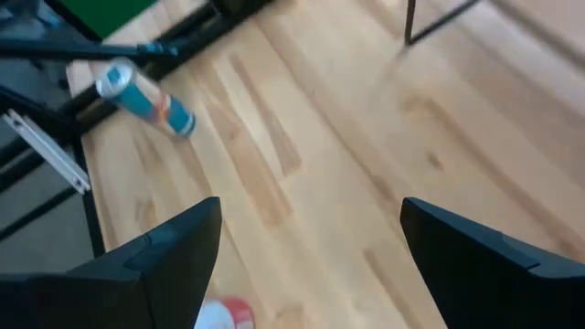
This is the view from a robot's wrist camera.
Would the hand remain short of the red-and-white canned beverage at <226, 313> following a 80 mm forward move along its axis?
Yes
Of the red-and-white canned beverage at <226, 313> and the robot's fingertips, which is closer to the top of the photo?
The robot's fingertips
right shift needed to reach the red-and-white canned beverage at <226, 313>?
No
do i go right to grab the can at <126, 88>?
No
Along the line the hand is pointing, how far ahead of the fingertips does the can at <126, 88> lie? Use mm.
260 mm
